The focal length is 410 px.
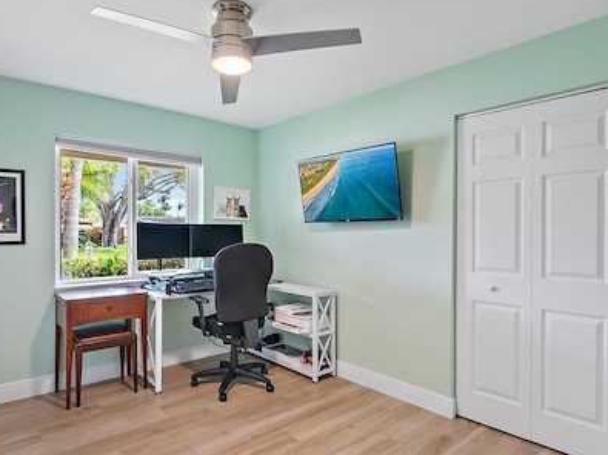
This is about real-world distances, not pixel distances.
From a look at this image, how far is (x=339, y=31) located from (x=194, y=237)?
2314 mm

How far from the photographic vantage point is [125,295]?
2.96 metres

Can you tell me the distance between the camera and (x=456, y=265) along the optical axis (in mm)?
2815

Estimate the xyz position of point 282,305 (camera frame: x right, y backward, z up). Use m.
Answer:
(-0.22, -3.87, -0.74)

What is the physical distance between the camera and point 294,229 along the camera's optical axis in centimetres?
396

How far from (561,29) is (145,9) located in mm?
2184

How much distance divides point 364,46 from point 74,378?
10.4 ft

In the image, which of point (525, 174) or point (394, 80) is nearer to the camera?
point (525, 174)

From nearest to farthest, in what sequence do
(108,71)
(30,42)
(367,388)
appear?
1. (30,42)
2. (108,71)
3. (367,388)

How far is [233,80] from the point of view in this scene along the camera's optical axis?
2.22 meters

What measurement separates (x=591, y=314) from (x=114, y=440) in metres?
2.75

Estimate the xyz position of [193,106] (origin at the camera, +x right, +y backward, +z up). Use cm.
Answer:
(-97, -358, 104)

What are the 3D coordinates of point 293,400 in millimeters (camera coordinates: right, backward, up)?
(-89, -2979, -1269)

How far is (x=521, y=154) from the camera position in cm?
256

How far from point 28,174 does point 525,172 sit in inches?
131

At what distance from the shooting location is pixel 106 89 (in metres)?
3.12

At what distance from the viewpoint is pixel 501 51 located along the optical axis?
103 inches

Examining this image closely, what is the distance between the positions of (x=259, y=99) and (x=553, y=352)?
105 inches

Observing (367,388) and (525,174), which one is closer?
(525,174)

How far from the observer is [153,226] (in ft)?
11.1

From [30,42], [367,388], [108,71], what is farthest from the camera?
[367,388]

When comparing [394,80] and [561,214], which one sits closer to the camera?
[561,214]

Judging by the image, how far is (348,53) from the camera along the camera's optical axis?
261cm
